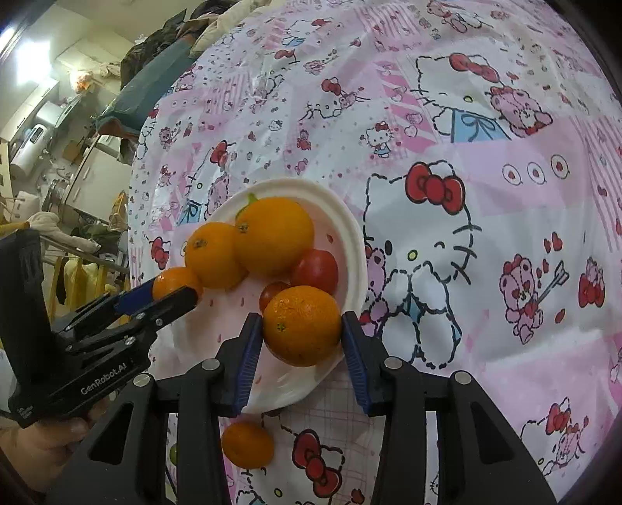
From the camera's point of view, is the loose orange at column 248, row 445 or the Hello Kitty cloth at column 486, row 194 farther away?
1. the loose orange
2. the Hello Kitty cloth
1
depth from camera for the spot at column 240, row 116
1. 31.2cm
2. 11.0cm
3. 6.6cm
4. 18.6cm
1
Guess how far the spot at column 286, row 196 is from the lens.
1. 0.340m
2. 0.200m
2
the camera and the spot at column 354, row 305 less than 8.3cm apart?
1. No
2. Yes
1
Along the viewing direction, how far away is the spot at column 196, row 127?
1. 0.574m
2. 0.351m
2
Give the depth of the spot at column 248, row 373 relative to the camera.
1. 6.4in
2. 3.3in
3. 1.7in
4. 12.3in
2
